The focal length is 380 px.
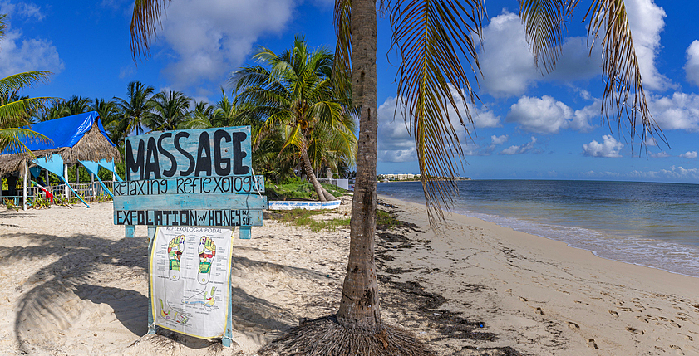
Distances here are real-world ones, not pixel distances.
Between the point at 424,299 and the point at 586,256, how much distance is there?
636cm

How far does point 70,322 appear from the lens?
4.09m

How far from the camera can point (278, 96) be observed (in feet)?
50.9

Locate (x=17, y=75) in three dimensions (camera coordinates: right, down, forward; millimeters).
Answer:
(-8375, -2573, 9519)

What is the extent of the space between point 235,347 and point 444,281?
153 inches

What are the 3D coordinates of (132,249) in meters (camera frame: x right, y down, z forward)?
(-4.30, 1.41, 7.47)

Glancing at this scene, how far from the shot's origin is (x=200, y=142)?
374 centimetres

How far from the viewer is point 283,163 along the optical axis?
25.1 m

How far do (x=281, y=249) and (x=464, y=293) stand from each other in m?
4.01

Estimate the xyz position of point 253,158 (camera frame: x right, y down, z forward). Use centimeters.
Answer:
(-568, -113, 2266)

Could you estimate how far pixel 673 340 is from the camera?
4.26 metres

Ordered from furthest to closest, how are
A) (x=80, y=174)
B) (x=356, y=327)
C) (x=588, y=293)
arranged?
(x=80, y=174), (x=588, y=293), (x=356, y=327)

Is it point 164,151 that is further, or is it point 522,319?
point 522,319

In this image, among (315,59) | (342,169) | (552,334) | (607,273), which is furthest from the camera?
(342,169)

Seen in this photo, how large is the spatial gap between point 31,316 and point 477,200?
36.5 meters

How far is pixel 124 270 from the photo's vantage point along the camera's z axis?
5.90 metres

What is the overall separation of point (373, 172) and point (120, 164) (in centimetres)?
2601

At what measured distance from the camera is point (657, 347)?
13.4 feet

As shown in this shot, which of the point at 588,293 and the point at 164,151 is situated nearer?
the point at 164,151

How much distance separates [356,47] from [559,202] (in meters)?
35.4

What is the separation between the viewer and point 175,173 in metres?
3.81

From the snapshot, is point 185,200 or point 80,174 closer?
point 185,200

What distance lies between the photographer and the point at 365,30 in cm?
355
